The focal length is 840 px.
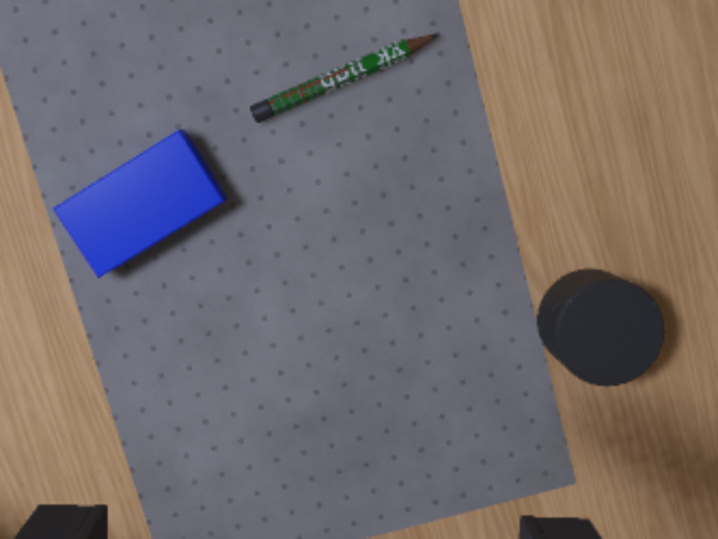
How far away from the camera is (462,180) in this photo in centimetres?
43.3

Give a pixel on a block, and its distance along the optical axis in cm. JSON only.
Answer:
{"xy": [141, 203], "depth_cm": 40.6}

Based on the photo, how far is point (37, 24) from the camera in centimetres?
41.1

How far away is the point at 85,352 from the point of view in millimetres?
438

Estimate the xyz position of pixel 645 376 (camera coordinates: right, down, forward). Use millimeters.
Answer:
(152, 56, 454)

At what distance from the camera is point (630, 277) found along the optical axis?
445 mm

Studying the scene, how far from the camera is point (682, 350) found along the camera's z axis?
0.452 metres

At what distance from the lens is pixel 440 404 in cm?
45.0

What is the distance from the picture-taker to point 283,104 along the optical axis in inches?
16.29

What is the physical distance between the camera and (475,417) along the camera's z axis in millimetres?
452

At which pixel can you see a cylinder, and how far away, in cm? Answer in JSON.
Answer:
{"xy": [600, 326], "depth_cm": 41.0}

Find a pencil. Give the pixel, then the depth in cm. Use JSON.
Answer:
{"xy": [339, 78], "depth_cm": 41.3}
